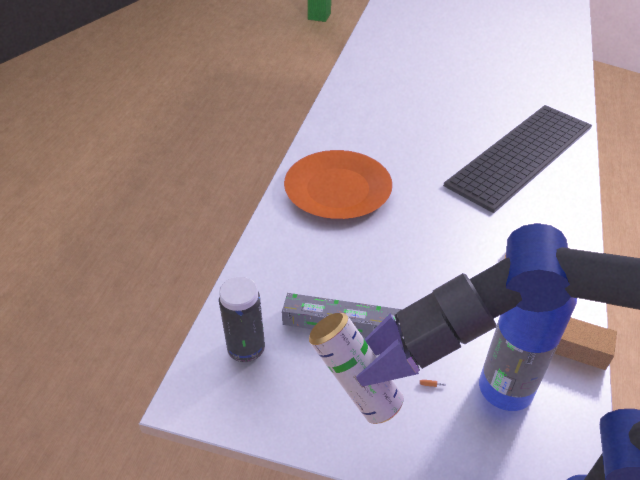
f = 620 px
Depth reading at the can at pixel 352,362? 0.69 metres
What's the distance from my viewpoint to the box at pixel 588,343? 1.00 metres
Report the depth value at the bottle at pixel 522,354. 0.86 metres
Check the photo: how much farther is the surface at 494,107 than the surface at 576,332? 0.56 metres
Using depth, how far is the jar at pixel 242,319 from the bottle at pixel 522,354? 0.41 metres
Please compare the surface at 418,244 and the jar at pixel 242,319 and say which is nearer to the camera. The jar at pixel 242,319
The surface at 531,82 to the box at pixel 588,343, how far? 0.90 metres
